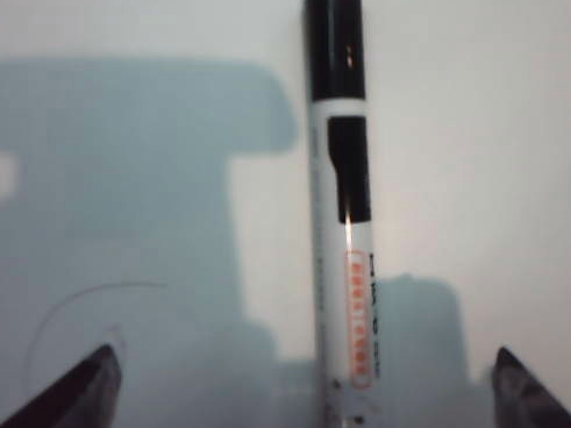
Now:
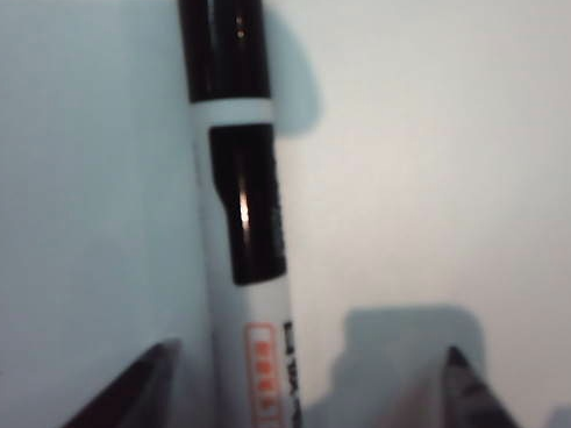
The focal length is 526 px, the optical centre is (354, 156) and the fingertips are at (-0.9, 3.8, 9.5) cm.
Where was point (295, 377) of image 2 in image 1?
[374, 293]
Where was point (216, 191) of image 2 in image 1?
[330, 160]
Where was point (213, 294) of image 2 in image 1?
[323, 230]
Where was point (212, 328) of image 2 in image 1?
[317, 256]
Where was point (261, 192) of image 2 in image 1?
[356, 164]
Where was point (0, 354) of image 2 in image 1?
[164, 272]
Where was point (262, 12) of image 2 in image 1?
[362, 44]
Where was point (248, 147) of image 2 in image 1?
[347, 133]
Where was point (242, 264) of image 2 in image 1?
[344, 210]
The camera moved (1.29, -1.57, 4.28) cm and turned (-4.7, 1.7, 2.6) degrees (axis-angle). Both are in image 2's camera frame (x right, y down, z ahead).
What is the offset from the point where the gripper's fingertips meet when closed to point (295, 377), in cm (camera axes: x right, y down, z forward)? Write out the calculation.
Match in image 1: (374, 293)
Lens distortion: small
Corrected for the turn = (374, 293) rotated by (4.7, -1.7, -2.6) degrees = (363, 247)
Parallax in y = 247 − 377 = -130 px
Pixels from centre = 247 − 156 = 91 px
Depth = (focal length × move down − pixels from centre × move ahead) / parallax = (526 × (-1.57) − 91 × 4.28) / (-130) = (-825.82 − 389.48) / (-130) = -1215.3 / (-130) = 9.3 cm
Right of the camera = (x − centre x) × depth / focal length = (295 − 354) × 9.3 / 526 = -1.0 cm
Down from the camera = (y − centre y) × depth / focal length = (377 − 156) × 9.3 / 526 = 3.9 cm
From the fingertips = (right, down, depth) − fingertips = (-1.0, 3.9, 9.3) − (-0.9, 3.8, 9.5) = (-0.1, 0.1, -0.2) cm
Between the fingers? yes
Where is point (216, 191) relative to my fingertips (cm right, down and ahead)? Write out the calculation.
Match in image 1: (330, 160)
Lens distortion: small
Corrected for the turn = (330, 160) rotated by (4.7, -1.7, -2.6) degrees = (313, 118)
Parallax in x = 313 − 216 = 97 px
Pixels from centre = 313 − 354 = -41 px
Depth = (focal length × move right − pixels from centre × move ahead) / parallax = (526 × 1.29 − (-41) × 4.28) / 97 = (678.54 − (-175.48)) / 97 = 854.02 / 97 = 8.8 cm
Right of the camera = (x − centre x) × depth / focal length = (216 − 354) × 8.8 / 526 = -2.3 cm
Down from the camera = (y − centre y) × depth / focal length = (191 − 156) × 8.8 / 526 = 0.6 cm
From the fingertips = (right, down, depth) − fingertips = (-2.3, 0.6, 8.8) − (-0.9, 3.8, 9.5) = (-1.4, -3.2, -0.7) cm
Between the fingers? no
